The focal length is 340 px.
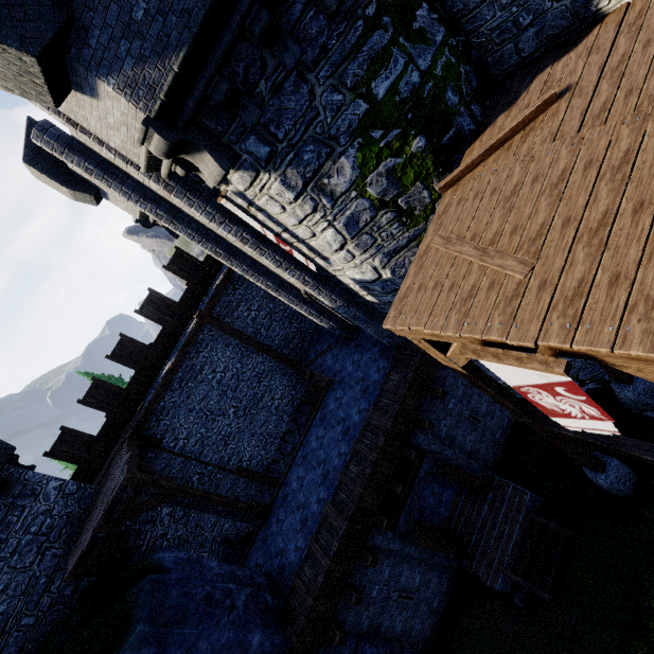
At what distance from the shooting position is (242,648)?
867cm

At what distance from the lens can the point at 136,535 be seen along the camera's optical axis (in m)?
11.5

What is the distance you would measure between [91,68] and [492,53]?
22.3 feet

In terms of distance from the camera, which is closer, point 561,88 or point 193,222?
point 561,88

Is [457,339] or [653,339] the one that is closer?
[653,339]

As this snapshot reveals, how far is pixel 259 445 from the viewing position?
50.5 feet

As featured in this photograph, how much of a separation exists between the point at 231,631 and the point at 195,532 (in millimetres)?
4642

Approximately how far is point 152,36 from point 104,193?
7.46 meters

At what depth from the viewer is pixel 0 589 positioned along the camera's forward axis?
29.9ft

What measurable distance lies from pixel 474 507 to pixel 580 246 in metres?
11.1

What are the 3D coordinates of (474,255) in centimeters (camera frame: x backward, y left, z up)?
(-477, -206, 100)

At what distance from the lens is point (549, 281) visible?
3.73 meters

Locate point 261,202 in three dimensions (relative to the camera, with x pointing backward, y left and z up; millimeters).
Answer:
(-7192, 1409, 2648)

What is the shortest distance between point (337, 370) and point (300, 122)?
29.9ft

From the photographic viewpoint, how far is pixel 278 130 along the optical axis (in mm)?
5914

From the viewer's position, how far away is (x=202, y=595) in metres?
9.08

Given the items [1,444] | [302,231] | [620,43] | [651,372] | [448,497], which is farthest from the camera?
[448,497]

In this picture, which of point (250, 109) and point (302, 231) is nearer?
point (250, 109)

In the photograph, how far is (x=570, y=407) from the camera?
14.6 ft

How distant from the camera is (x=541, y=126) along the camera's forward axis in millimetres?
5076

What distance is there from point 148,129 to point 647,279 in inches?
262

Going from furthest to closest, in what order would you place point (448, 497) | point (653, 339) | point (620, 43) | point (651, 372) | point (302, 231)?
point (448, 497), point (302, 231), point (620, 43), point (651, 372), point (653, 339)

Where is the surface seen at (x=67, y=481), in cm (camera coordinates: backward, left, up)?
(-1087, 838, -498)
